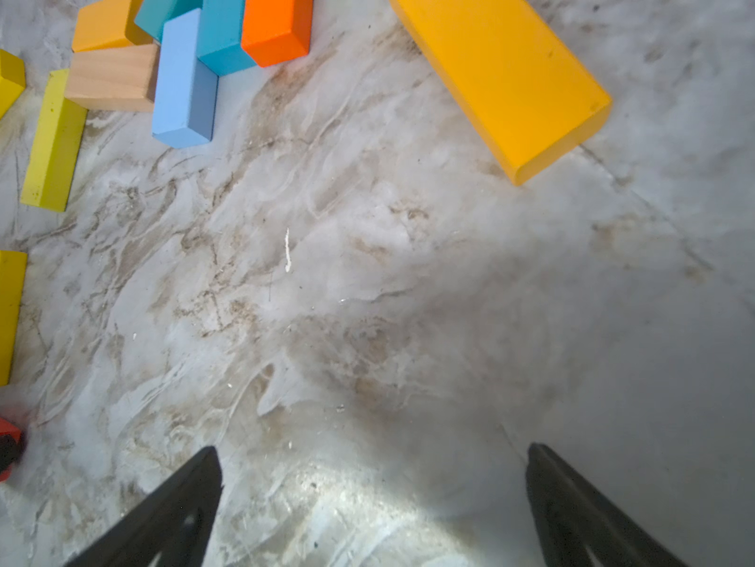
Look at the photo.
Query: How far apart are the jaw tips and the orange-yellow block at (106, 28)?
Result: Approx. 10.9 inches
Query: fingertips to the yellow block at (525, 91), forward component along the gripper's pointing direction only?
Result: Approx. 1.9 inches
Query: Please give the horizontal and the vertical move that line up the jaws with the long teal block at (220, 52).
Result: Left 3.1 inches, up 4.4 inches
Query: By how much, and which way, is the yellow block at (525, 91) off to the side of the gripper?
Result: Right 1.7 inches
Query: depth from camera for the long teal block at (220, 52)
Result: Approx. 6.1 inches
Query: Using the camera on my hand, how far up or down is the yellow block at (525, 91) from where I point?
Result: Up 3.7 inches
